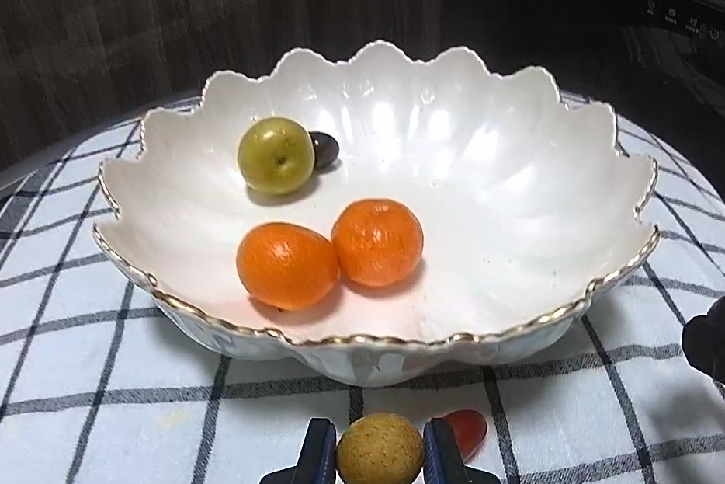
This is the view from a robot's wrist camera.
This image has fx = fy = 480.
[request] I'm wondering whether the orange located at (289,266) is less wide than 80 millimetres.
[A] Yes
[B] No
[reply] A
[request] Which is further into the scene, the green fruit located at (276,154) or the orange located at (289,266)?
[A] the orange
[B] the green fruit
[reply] B
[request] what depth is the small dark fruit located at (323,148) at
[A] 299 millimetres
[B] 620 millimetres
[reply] A
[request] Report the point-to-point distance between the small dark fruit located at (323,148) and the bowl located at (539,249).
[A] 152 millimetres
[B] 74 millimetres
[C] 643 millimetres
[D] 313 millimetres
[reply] A
